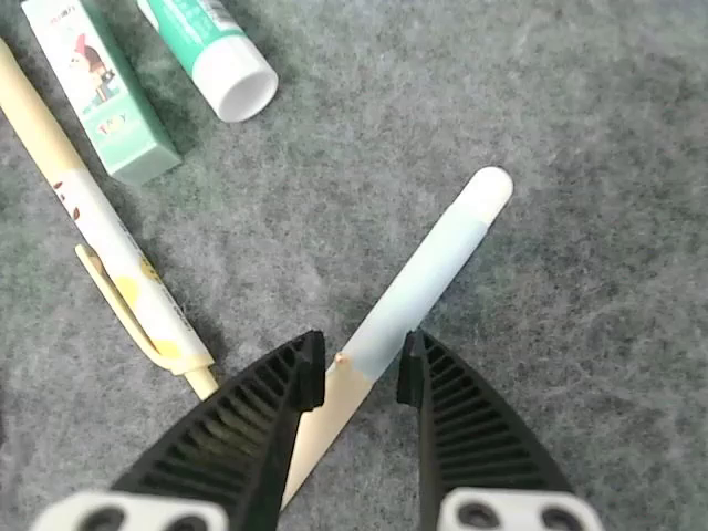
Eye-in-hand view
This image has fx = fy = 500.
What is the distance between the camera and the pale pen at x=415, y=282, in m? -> Maybe 0.135 m.
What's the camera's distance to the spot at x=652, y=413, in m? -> Estimated at 0.133 m.
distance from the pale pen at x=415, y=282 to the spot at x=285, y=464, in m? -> Just about 0.057 m.
